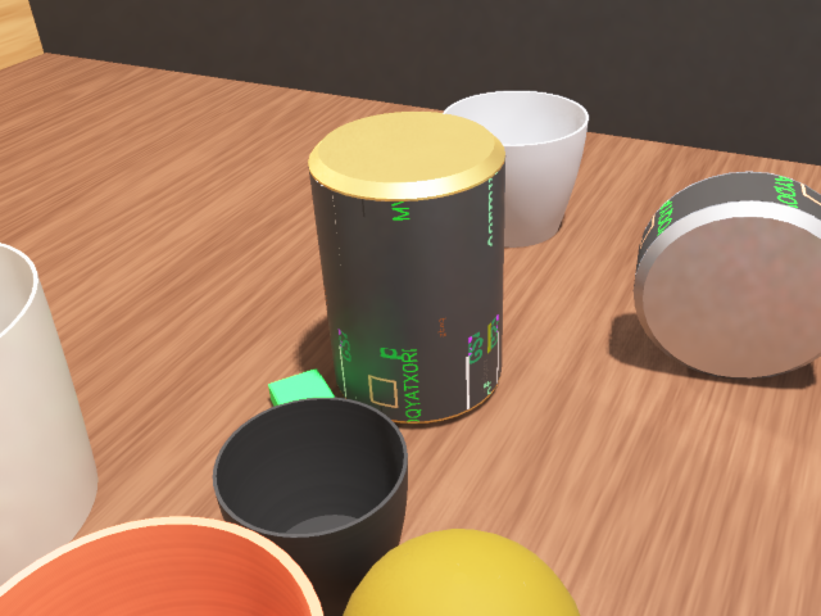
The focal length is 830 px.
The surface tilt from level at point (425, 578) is 13°.
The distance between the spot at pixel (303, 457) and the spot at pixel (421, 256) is 8.2 cm.
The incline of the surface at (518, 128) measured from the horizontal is 82°.
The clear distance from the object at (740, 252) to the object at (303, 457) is 13.4 cm.
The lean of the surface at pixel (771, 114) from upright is 0°.
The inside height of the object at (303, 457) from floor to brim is 4.8 cm.
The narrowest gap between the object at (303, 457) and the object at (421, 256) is 4.6 cm.
